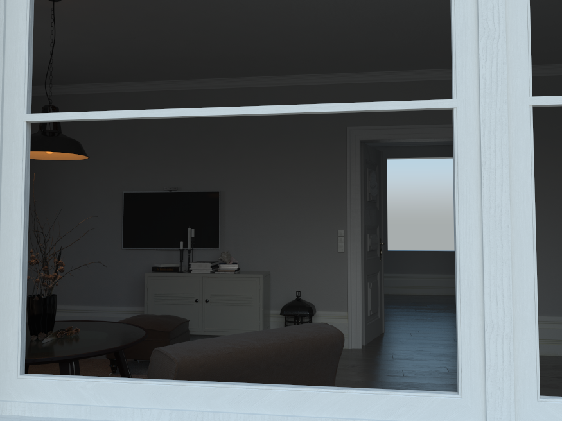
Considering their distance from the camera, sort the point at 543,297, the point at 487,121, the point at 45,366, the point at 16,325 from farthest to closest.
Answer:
1. the point at 543,297
2. the point at 45,366
3. the point at 16,325
4. the point at 487,121

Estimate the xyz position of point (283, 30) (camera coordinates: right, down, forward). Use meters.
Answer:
(0.02, -1.41, 4.43)

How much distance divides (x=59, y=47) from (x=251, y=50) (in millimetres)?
1644

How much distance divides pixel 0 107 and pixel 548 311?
5.29 meters

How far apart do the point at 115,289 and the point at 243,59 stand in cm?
277

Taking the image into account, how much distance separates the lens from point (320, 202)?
18.9ft

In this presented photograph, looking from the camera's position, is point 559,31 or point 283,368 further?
point 559,31

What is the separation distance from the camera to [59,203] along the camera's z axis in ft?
20.3

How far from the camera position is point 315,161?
5773 millimetres

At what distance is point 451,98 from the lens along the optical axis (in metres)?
5.58

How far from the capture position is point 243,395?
123 cm

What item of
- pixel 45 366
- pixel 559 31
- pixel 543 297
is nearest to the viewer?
pixel 559 31

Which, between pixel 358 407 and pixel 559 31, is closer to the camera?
pixel 358 407

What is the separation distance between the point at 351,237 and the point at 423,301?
396 cm

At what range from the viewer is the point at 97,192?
6129 mm

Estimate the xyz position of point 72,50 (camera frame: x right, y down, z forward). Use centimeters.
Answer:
(-182, -140, 493)

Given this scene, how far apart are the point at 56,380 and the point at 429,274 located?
30.7 feet

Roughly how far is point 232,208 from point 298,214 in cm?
69

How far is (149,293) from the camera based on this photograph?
5.46 m

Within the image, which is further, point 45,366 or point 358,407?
point 45,366

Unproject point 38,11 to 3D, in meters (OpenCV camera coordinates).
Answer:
(-1.73, -1.42, 4.03)

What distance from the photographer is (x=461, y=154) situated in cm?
117

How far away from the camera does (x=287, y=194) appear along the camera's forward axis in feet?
19.1
